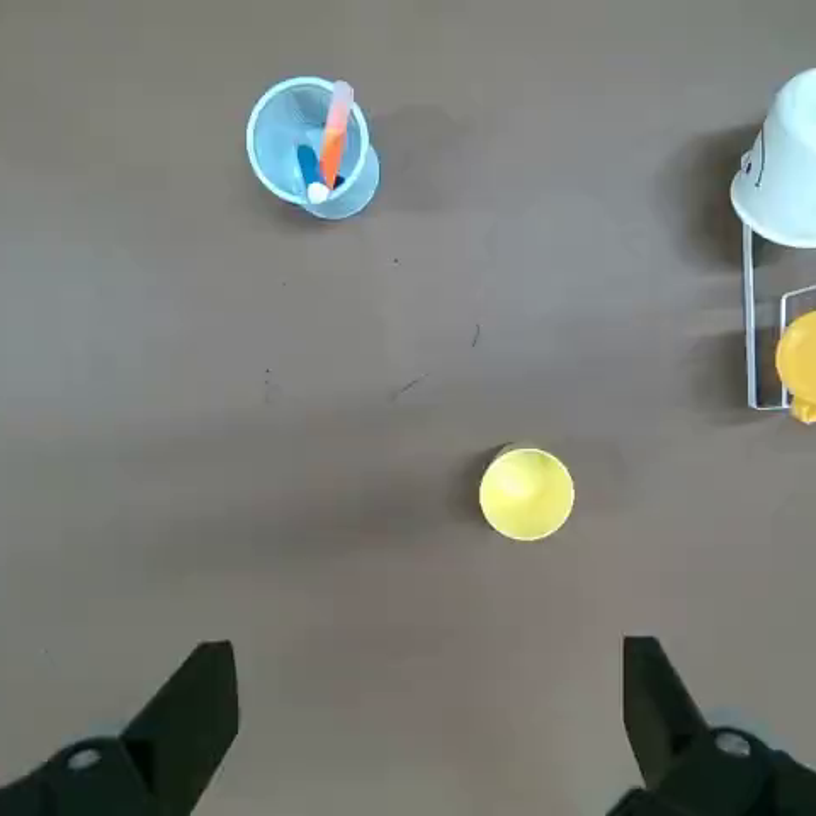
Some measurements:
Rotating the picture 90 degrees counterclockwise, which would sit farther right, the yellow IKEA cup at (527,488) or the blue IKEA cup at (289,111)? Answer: The yellow IKEA cup
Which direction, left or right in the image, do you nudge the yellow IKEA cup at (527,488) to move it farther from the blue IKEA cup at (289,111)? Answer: Right
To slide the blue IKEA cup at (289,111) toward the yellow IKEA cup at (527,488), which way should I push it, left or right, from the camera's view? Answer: Right
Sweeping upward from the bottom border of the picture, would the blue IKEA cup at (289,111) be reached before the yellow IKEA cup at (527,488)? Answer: No
